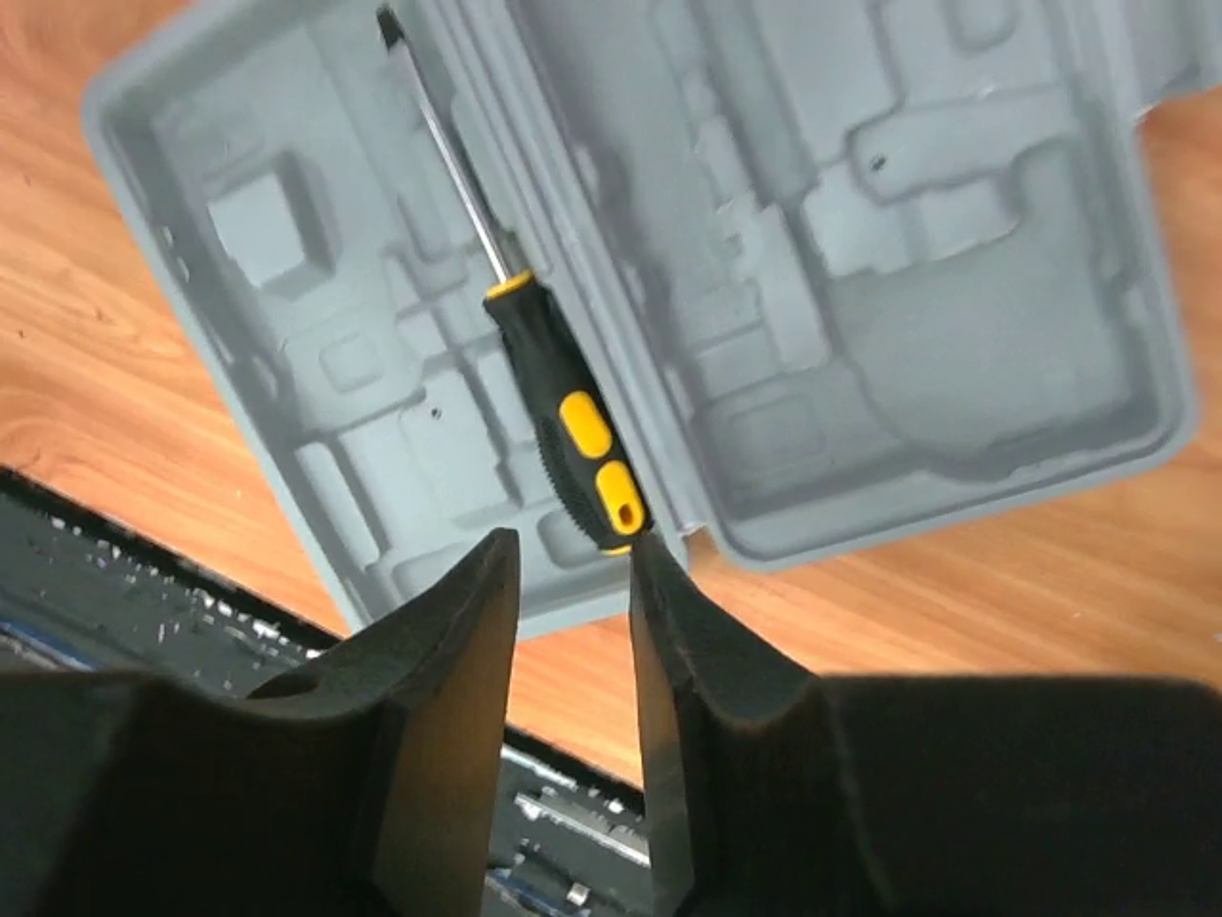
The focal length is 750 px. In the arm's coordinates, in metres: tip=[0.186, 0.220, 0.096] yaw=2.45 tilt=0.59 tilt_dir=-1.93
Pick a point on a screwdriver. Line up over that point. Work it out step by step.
Screwdriver: at (583, 453)
Going straight down, the gripper lands at: (631, 454)
Offset right in the image ≈ -0.012 m
Offset up in the image ≈ 0.000 m
Image right, in the arm's axes = (cos(yaw), sin(yaw)) = (cos(2.45), sin(2.45)) = (-0.770, 0.638)
Image up, in the arm's axes = (-sin(yaw), cos(yaw)) = (-0.638, -0.770)
Move = offset right × image right + offset up × image up = -0.012 × (-0.770, 0.638) + 0.000 × (-0.638, -0.770) = (0.009, -0.008) m
New position = tip + move = (0.186, 0.220) + (0.009, -0.008) = (0.195, 0.212) m
Length of the move = √(0.009² + (-0.008)²) = 0.012 m
Lined up to begin with (within 0.02 m)? 0.012 < 0.02, so yes
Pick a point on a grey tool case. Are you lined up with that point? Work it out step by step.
Grey tool case: at (846, 247)
Going straight down, the gripper lands at: (631, 454)
Offset right in the image ≈ 0.054 m
Offset up in the image ≈ 0.056 m
Image right, in the arm's axes = (cos(yaw), sin(yaw)) = (cos(2.45), sin(2.45)) = (-0.770, 0.638)
Image up, in the arm's axes = (-sin(yaw), cos(yaw)) = (-0.638, -0.770)
Move = offset right × image right + offset up × image up = 0.054 × (-0.770, 0.638) + 0.056 × (-0.638, -0.770) = (-0.077, -0.009) m
New position = tip + move = (0.186, 0.220) + (-0.077, -0.009) = (0.109, 0.211) m
Length of the move = √((-0.077)² + (-0.009)²) = 0.078 m
Lined up (within 0.02 m)? 0.078 ≥ 0.02, so no
